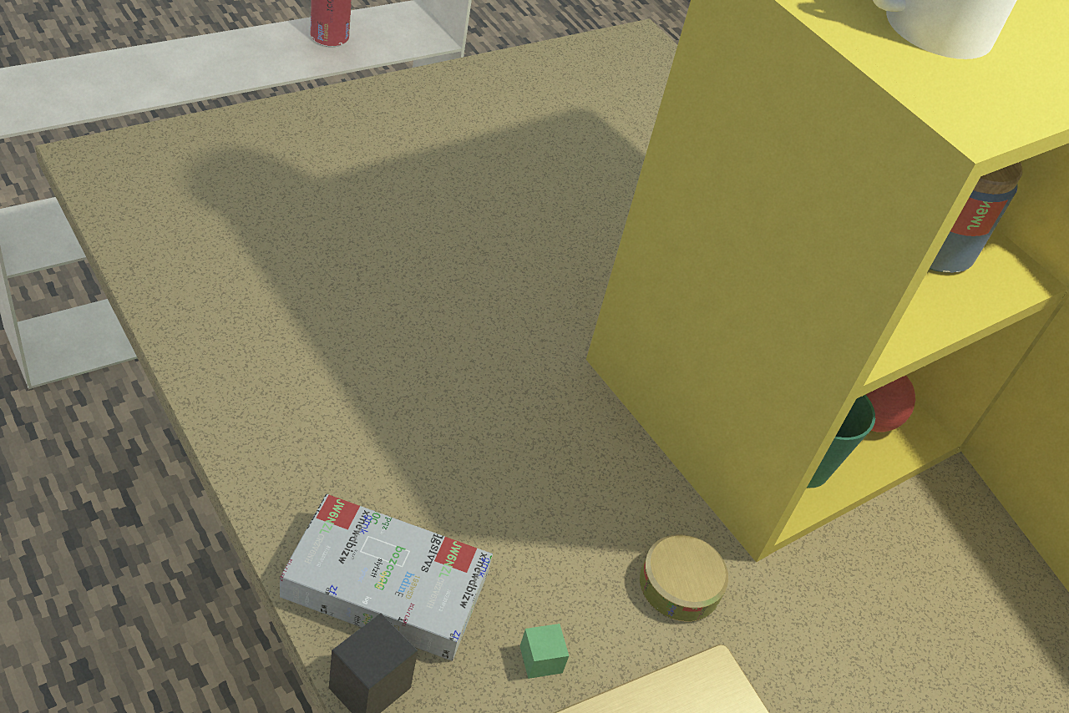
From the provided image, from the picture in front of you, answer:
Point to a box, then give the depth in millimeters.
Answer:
(386, 574), 1126 millimeters

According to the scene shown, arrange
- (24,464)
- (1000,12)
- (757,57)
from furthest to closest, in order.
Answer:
(24,464)
(757,57)
(1000,12)

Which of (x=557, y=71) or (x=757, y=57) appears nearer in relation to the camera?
(x=757, y=57)

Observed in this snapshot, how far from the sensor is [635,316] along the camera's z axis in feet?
4.238

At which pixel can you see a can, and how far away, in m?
(683, 578), 1.182 m

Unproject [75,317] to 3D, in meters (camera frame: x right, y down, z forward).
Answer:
(-0.869, -0.074, 2.261)

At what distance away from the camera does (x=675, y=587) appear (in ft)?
3.848

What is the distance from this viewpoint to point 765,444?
117.5 centimetres

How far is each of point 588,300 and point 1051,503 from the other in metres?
0.573

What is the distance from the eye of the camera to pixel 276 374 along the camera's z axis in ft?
4.319

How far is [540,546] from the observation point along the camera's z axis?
1221mm

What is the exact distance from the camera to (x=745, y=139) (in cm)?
105.8

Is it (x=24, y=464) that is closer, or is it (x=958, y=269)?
(x=958, y=269)

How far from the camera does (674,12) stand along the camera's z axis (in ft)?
11.083

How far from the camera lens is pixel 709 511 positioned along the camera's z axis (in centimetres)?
128.7

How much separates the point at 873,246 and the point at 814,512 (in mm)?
407

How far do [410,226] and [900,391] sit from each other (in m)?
0.629

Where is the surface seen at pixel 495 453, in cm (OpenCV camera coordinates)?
(-4.2, 10.5, 129.2)

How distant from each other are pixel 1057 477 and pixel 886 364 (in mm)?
328
